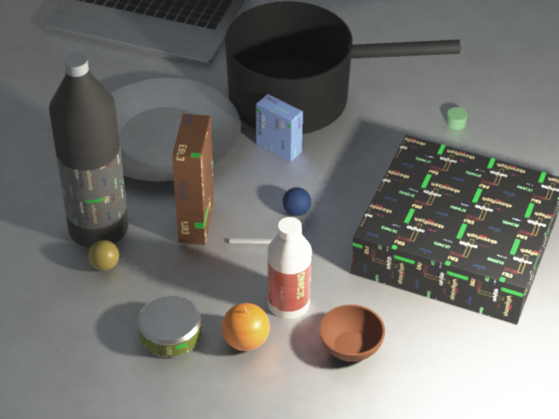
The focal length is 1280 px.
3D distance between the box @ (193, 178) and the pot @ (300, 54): 0.47 m
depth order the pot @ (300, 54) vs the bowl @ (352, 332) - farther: the pot
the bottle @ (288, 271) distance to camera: 1.69 m
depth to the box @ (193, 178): 1.76 m
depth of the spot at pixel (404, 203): 1.81 m
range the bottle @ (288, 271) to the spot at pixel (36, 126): 0.57 m
